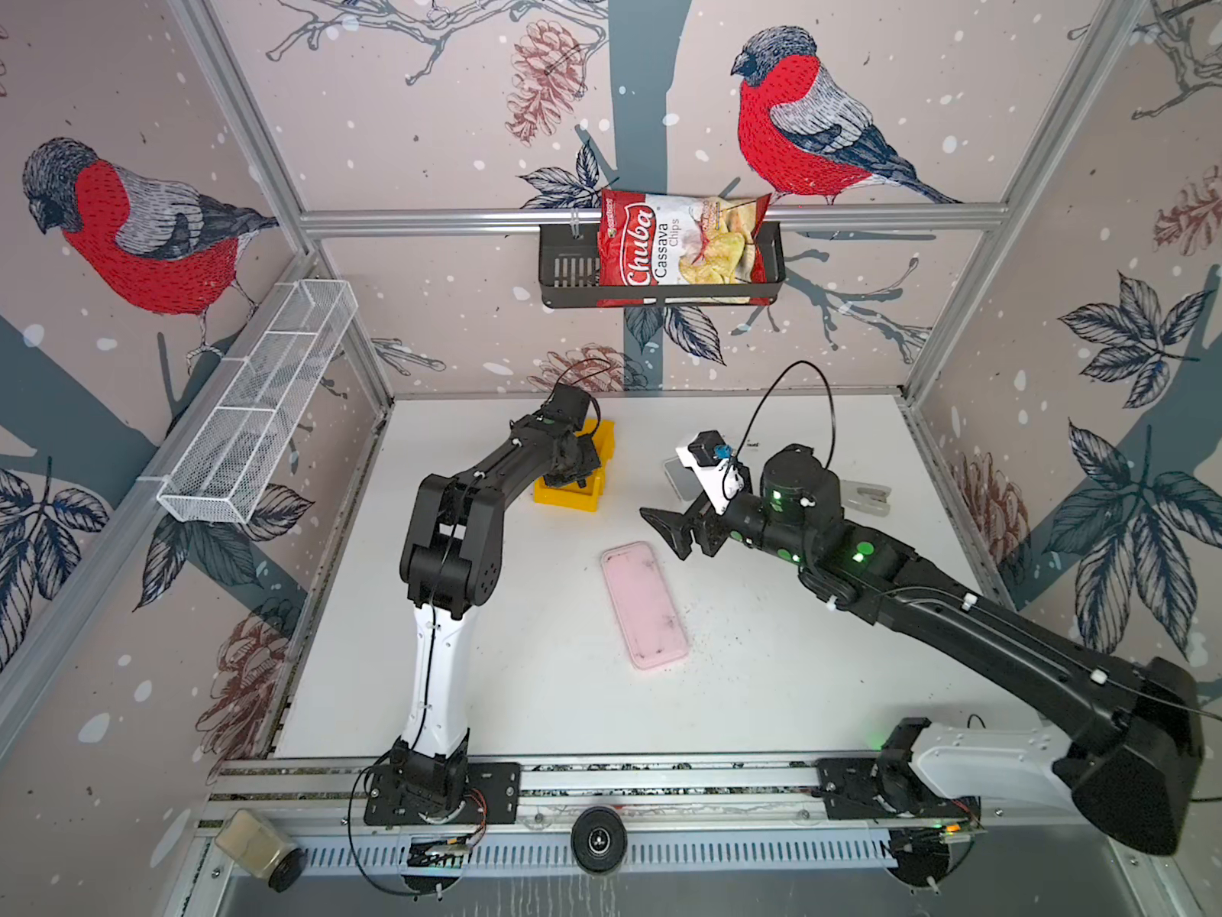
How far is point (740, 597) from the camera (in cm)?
93.2
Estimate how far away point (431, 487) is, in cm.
59.5
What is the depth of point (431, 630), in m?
0.60
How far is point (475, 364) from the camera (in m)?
1.22
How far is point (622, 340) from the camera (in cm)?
118.0
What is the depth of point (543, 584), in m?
0.92
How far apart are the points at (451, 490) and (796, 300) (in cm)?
79.9
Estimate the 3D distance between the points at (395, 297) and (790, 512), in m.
0.89
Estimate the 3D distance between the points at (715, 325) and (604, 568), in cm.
55.3
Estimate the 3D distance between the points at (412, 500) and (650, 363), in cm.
57.0
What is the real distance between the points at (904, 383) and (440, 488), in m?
1.08
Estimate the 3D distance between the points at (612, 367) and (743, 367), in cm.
29.2
